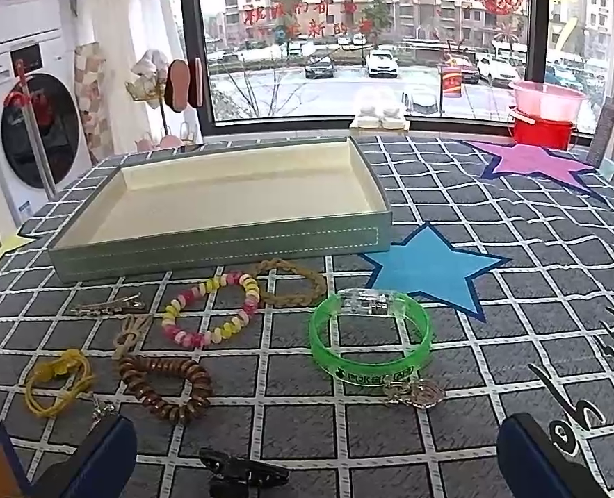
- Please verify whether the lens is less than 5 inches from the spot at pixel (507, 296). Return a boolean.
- False
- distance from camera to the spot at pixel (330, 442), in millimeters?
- 195 millimeters
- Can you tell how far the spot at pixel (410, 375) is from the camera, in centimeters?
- 22.7 centimeters
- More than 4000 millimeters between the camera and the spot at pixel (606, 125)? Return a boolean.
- False
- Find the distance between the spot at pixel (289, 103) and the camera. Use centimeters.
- 219.8 centimeters
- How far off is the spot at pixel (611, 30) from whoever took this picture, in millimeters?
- 1594 millimeters
